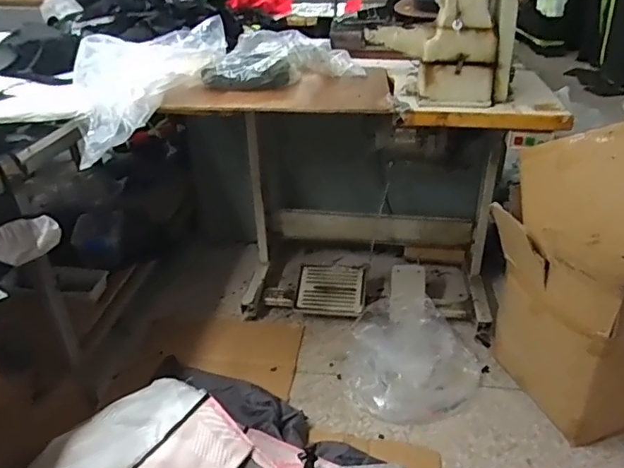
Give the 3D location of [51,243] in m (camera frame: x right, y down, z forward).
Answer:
(-0.566, 0.022, 1.167)

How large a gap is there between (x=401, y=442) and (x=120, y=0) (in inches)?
69.13

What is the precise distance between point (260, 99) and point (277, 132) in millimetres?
445

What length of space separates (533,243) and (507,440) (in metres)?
0.514

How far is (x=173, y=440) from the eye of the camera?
105.2 cm

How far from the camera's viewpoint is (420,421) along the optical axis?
138.6 centimetres

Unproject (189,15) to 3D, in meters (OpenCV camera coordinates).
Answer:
(-0.443, -0.796, 1.931)

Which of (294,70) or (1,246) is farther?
(294,70)

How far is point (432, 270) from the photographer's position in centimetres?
201.6

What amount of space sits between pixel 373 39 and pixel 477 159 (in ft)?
1.764

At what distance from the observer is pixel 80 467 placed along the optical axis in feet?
3.371

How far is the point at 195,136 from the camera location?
226.8cm

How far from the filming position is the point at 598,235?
1.103 m

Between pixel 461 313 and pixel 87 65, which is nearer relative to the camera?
pixel 87 65

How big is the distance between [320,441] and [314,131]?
1027mm

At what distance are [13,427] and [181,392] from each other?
1.247ft

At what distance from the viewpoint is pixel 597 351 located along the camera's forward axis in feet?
3.823

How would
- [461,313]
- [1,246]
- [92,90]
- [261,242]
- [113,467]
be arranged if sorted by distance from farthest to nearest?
[261,242]
[461,313]
[92,90]
[1,246]
[113,467]

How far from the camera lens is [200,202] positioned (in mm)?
2184

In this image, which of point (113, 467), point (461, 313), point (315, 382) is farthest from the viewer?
point (461, 313)

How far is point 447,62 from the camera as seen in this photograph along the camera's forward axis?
4.229ft

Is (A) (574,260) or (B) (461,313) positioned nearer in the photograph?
(A) (574,260)

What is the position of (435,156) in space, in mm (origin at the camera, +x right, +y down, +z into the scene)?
(412, -259, 1702)
